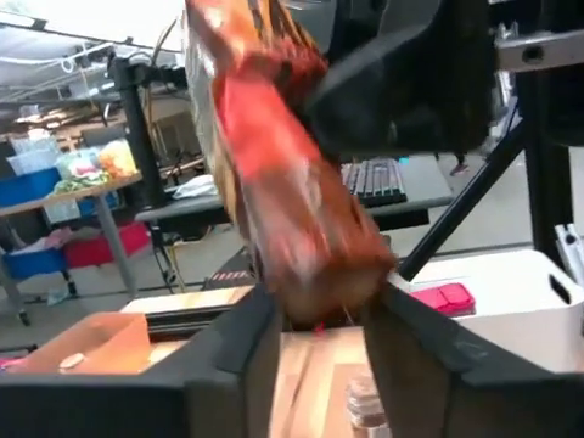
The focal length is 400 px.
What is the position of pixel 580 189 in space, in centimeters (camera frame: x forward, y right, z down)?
(326.1, 238.5, -24.5)

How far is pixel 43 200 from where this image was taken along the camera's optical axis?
9.608ft

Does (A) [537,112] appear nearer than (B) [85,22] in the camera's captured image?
Yes

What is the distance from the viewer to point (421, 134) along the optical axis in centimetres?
13.8

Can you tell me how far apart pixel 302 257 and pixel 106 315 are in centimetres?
67.4

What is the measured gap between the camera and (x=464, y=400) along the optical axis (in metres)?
0.056

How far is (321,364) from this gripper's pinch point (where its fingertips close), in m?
0.424

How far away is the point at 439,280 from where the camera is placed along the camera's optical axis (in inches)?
21.12

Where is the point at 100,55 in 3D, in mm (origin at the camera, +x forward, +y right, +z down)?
(4624, -2272, -1939)

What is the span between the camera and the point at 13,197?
10.027 feet

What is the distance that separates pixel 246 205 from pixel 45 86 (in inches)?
220.67

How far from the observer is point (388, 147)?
0.408 feet

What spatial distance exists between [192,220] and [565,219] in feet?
2.700

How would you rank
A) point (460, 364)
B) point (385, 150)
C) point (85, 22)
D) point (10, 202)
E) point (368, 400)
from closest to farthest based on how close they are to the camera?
point (460, 364) < point (385, 150) < point (368, 400) < point (10, 202) < point (85, 22)

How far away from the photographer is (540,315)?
369 millimetres

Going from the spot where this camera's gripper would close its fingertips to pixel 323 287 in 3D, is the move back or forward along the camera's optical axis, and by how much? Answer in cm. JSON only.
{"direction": "back", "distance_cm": 3.3}

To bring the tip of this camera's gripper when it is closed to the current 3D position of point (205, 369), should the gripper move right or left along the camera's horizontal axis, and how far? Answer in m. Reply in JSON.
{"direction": "left", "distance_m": 0.021}

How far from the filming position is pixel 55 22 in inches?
141.28

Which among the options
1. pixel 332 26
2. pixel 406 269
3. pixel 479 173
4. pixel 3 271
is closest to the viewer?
pixel 332 26

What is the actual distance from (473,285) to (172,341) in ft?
1.551

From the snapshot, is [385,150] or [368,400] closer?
[385,150]

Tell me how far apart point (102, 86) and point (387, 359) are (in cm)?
544.0

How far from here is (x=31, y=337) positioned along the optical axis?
3.227 metres

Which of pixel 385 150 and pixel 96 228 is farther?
pixel 96 228

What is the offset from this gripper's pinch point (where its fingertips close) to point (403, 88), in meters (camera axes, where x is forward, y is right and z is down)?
(0.020, 0.028, -0.063)

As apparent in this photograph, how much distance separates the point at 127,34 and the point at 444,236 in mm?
4507

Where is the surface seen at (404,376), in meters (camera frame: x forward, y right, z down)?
(0.075, 0.022, 0.030)
